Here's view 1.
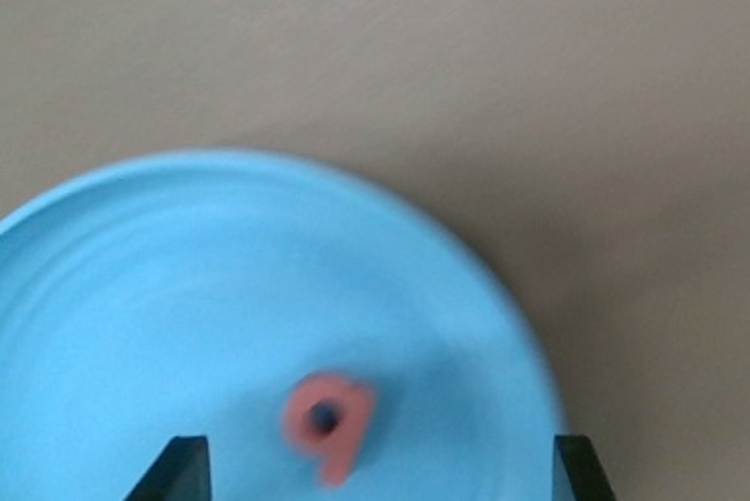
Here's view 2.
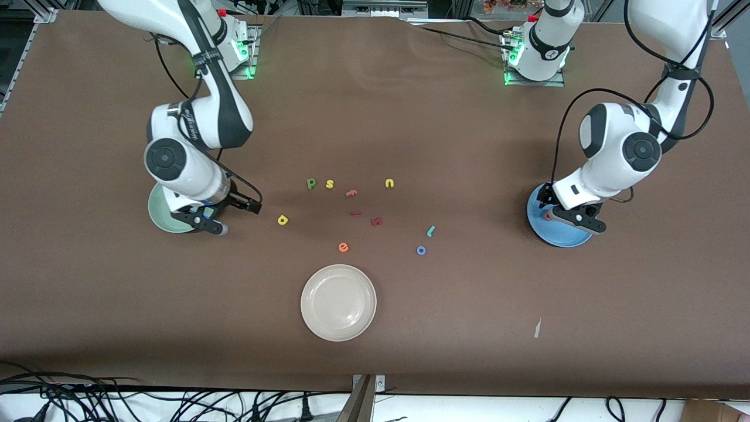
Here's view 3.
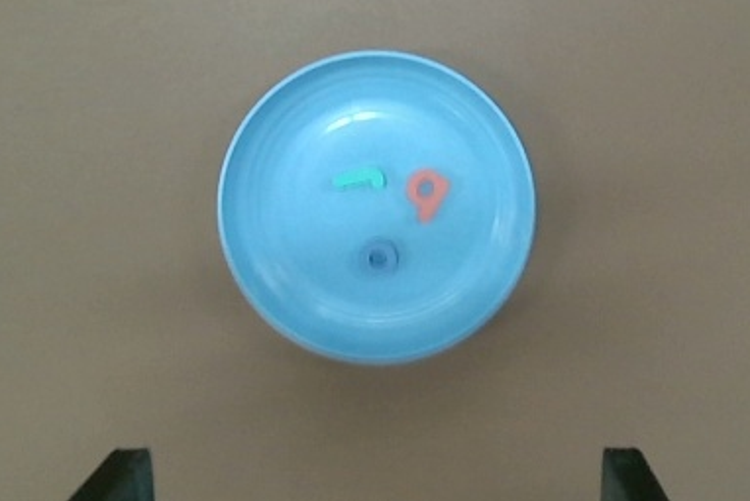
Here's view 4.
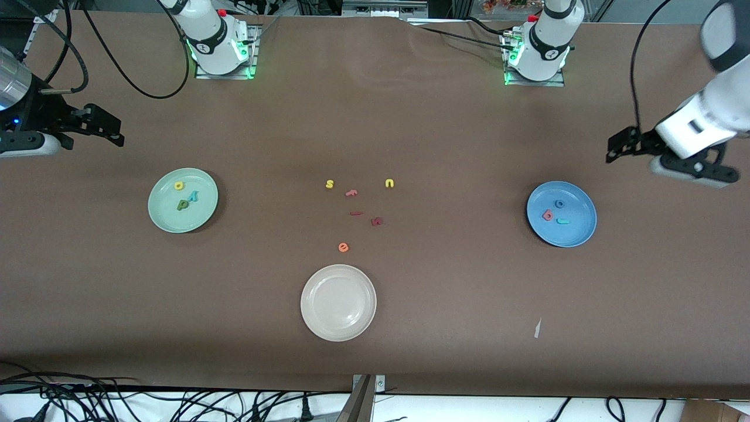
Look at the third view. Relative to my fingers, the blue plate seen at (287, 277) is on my left.
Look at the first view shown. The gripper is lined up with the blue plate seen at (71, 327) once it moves 98 mm to the left and 11 mm up.
